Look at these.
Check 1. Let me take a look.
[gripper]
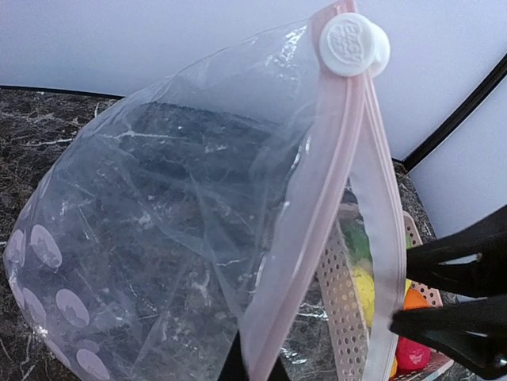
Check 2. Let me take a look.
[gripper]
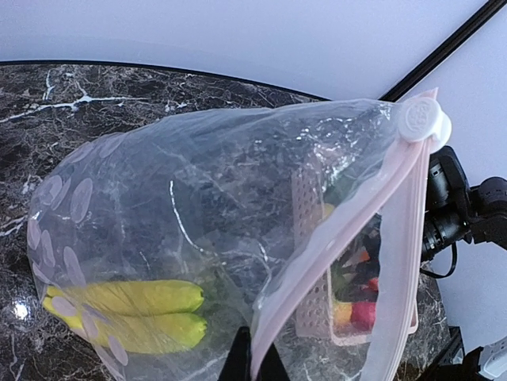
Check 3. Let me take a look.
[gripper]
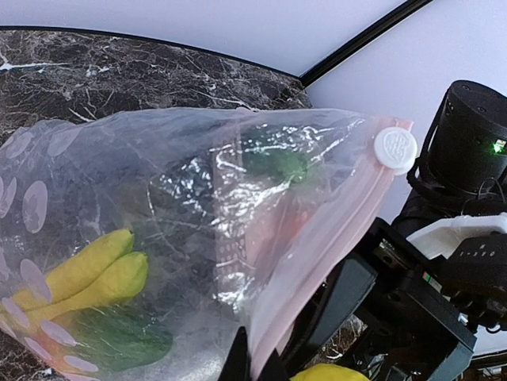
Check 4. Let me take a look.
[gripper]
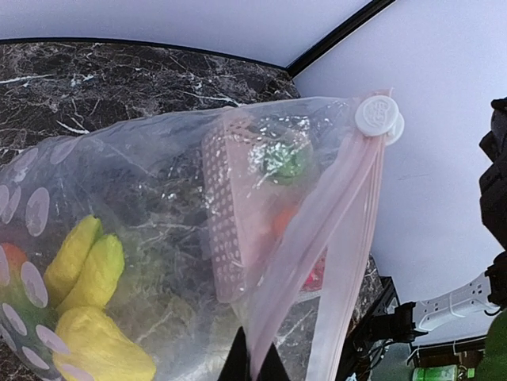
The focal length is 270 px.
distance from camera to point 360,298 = 58.6 cm.
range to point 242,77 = 60.8 cm.
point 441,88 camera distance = 54.0 cm.
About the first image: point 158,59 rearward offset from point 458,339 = 35.3 cm.
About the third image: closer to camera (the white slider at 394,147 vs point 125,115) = The white slider at 394,147.
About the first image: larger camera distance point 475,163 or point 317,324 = Point 475,163.
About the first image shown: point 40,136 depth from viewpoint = 34.8 cm.
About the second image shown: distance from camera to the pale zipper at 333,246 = 7.2 cm.
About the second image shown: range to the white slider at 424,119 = 6.7 cm.
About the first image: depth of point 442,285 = 12.1 cm.
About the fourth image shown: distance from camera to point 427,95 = 57.2 cm.
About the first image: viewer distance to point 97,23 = 35.4 cm.
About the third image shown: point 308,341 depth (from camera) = 11.4 cm.
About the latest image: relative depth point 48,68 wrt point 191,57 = -21.0 cm.
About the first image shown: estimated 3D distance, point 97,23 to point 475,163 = 94.6 cm.
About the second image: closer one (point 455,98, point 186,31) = Point 186,31.
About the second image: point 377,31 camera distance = 50.7 cm.
